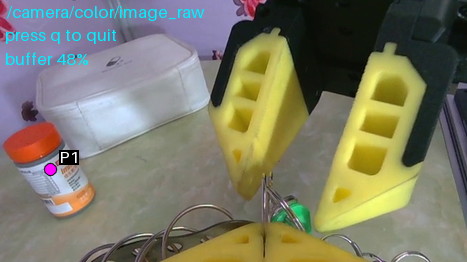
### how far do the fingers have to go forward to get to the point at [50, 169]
approximately 205 mm

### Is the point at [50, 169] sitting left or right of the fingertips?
left

